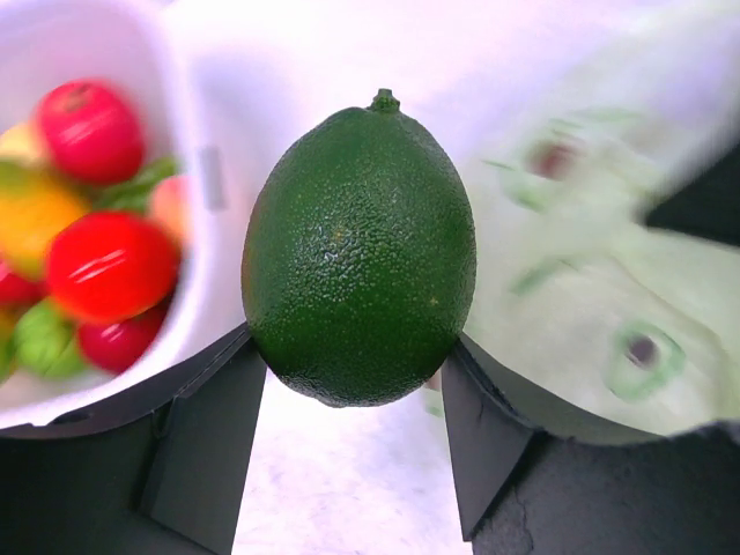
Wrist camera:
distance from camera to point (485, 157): 14.6 inches
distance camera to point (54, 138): 13.4 inches
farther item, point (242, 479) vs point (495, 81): point (495, 81)
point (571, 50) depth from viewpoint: 14.5 inches
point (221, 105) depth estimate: 16.8 inches
